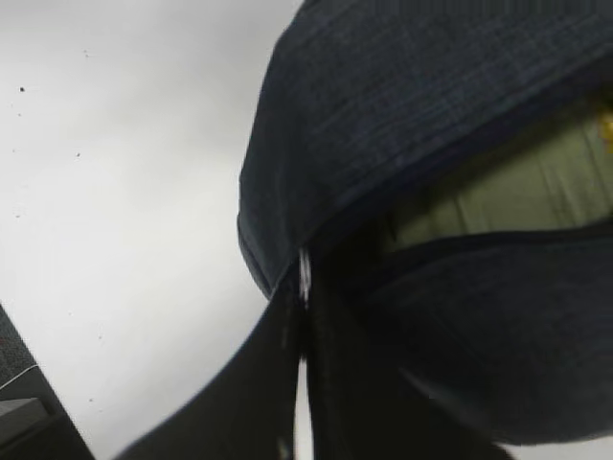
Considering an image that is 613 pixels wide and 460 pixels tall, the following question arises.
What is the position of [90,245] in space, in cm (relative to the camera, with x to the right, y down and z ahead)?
(-13.4, 2.0, 29.0)

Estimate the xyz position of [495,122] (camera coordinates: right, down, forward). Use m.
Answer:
(0.047, -0.022, 0.118)

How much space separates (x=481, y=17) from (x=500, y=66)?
0.014 meters

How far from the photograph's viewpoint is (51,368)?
0.264m

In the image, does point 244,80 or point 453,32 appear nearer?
point 453,32

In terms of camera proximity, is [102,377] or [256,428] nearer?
[256,428]

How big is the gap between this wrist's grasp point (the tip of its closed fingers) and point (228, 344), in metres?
0.165

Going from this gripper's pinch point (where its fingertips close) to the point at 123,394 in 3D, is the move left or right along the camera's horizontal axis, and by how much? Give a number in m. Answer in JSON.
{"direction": "left", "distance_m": 0.101}

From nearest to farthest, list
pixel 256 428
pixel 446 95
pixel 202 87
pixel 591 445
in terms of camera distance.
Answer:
1. pixel 256 428
2. pixel 446 95
3. pixel 591 445
4. pixel 202 87

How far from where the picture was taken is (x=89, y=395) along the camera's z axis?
0.259m

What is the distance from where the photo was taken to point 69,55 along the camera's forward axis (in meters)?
0.340

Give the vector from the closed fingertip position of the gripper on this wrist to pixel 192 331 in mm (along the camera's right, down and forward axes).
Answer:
(-66, 43, 152)

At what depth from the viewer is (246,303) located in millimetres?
280

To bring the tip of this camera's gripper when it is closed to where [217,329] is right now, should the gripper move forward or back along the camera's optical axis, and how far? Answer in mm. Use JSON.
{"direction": "forward", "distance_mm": 153}

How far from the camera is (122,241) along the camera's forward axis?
29.1 centimetres

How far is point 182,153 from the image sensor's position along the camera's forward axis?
12.39 inches

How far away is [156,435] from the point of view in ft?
0.202

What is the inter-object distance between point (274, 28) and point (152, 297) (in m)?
0.215

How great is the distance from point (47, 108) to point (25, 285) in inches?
4.81

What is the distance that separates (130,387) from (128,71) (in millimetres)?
213

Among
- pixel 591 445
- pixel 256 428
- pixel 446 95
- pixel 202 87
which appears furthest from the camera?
pixel 202 87

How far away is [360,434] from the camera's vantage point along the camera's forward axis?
6.1 cm

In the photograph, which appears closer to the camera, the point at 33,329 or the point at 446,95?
the point at 446,95

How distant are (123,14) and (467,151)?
0.325 meters

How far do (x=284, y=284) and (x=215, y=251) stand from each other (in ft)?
0.606

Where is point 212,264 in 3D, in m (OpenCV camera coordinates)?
(-0.059, 0.032, 0.288)

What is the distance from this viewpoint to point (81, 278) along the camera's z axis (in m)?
0.282
